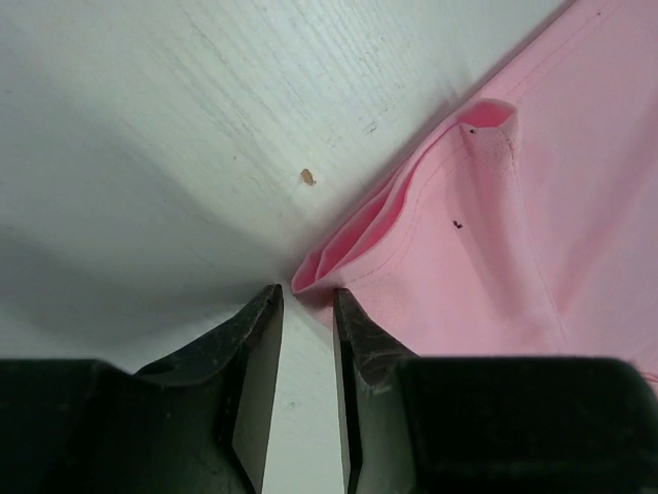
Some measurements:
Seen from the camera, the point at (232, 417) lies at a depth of 0.075 meters.
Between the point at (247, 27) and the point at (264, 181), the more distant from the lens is the point at (264, 181).
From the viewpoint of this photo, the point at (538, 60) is 0.167 meters away.
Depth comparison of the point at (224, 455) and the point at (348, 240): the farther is the point at (348, 240).
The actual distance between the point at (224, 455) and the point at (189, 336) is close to 0.077 meters.
